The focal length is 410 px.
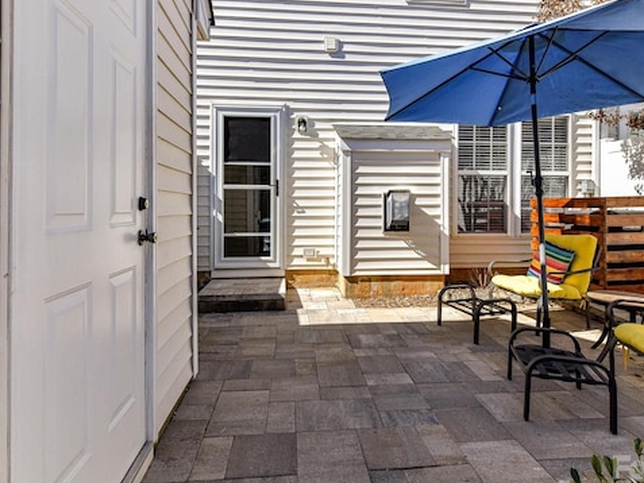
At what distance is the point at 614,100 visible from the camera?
10.7ft

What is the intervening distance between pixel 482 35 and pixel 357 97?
202 cm

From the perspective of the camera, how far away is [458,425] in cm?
239

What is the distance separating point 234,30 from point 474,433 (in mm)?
5223

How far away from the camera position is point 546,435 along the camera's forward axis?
7.51 feet

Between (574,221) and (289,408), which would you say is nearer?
(289,408)

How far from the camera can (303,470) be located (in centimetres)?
201

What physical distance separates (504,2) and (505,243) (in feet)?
11.2

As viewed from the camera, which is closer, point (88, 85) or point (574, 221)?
point (88, 85)

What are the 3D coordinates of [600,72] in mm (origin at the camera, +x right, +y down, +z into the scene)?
(2103, -1289, 3051)

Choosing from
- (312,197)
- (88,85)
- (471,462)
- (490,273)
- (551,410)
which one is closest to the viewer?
(88,85)

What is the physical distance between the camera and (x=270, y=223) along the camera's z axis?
18.1ft

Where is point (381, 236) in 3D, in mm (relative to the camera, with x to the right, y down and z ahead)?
(720, -74, 5053)

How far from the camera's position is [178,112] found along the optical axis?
8.70 ft

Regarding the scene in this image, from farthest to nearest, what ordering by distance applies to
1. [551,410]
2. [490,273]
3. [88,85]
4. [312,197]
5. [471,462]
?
[312,197]
[490,273]
[551,410]
[471,462]
[88,85]

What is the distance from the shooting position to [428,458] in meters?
2.09

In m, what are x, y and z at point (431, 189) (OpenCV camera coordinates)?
(1.34, -0.65, 5.04)

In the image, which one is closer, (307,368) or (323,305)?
(307,368)

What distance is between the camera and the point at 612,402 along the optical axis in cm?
231

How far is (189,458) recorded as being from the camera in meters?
2.12

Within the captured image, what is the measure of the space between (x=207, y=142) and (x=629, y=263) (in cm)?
519

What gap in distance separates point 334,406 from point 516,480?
104cm

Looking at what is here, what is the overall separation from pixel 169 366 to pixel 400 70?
7.98 feet
